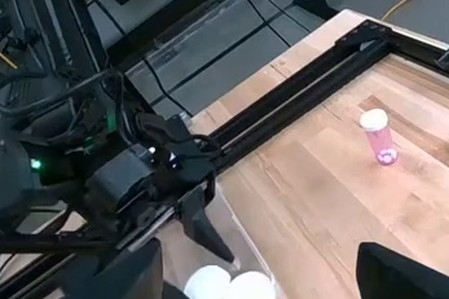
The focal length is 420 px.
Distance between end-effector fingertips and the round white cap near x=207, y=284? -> 27.2 cm
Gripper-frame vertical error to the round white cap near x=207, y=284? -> Down by 15.5 cm
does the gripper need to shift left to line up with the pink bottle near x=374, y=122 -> No
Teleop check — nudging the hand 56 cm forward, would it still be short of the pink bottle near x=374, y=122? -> No
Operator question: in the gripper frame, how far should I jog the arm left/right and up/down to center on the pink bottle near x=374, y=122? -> Right by 14.2 cm, down by 3.4 cm
